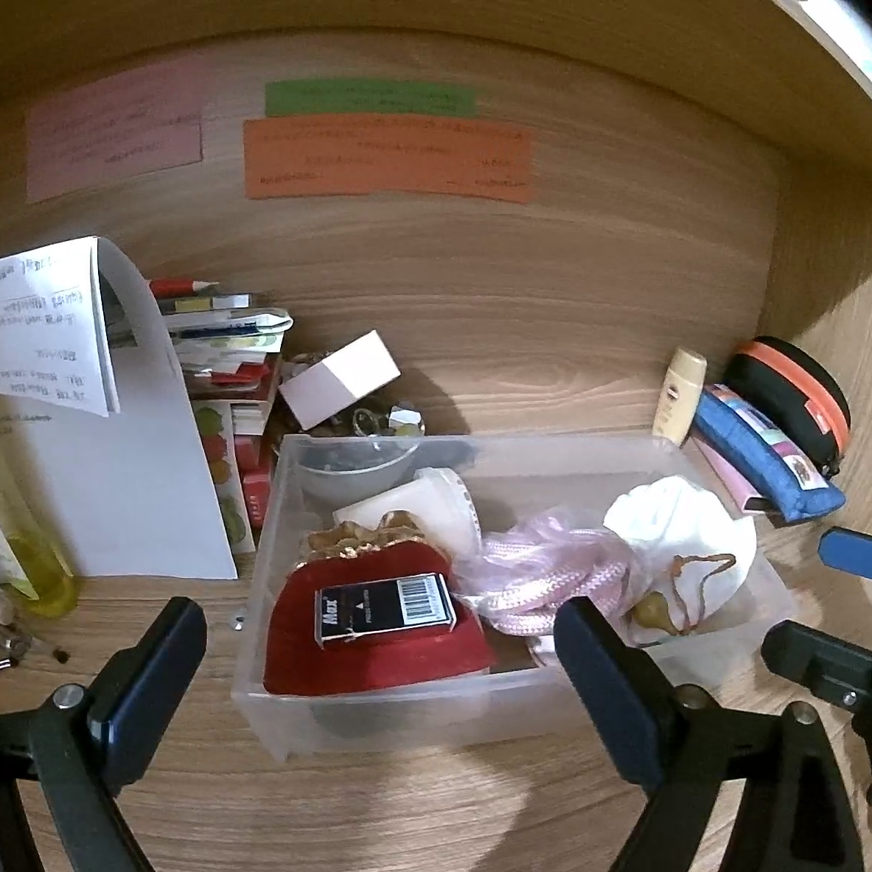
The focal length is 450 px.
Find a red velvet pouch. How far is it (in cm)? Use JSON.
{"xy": [380, 654], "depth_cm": 14.9}
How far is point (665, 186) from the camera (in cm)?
27.9
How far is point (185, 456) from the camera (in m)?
0.22
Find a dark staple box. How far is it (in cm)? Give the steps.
Location: (384, 612)
Edge pixels: (314, 618), (452, 600)
Apparent size = √((452 − 314)² + (618 − 600)²) = 139 px
Actual size ≈ 5.1 cm
Depth = focal length × actual size / apparent size = 450 × 5.1 / 139 = 16.5 cm
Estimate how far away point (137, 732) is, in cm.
6.3
